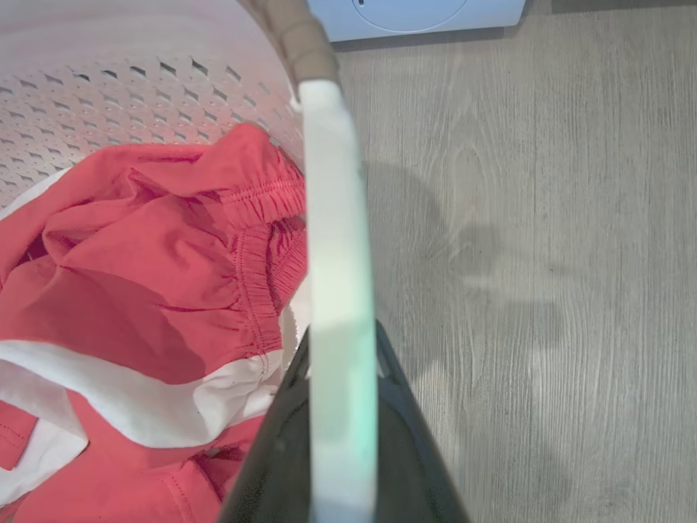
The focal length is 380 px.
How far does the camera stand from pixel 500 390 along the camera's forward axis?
40.2cm

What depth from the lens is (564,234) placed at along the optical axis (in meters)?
0.410

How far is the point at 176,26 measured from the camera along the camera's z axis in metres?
0.138

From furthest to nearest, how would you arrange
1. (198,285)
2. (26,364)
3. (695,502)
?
(695,502) → (198,285) → (26,364)

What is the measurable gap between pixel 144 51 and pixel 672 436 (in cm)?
52.9

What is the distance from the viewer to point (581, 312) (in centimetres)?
39.9

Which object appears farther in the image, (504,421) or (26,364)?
(504,421)

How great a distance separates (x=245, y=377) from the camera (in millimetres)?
168

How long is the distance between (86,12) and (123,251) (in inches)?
3.57

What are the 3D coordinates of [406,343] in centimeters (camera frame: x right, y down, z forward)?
(6.4, 9.0, 42.4)

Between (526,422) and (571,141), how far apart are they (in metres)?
0.303

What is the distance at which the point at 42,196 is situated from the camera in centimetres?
17.5

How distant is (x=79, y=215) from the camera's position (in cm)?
16.4

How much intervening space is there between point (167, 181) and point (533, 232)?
14.69 inches

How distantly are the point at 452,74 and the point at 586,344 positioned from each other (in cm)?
33.1

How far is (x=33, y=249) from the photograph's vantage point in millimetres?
181

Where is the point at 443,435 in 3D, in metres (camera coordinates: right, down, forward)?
(0.099, 0.182, 0.401)

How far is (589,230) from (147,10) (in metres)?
0.428

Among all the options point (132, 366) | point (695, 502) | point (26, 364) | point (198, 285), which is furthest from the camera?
point (695, 502)

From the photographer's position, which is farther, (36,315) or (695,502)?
(695,502)

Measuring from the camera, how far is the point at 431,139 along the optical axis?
44.5cm

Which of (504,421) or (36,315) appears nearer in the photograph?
(36,315)

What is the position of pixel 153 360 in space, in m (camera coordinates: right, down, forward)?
(-0.077, 0.039, 0.149)
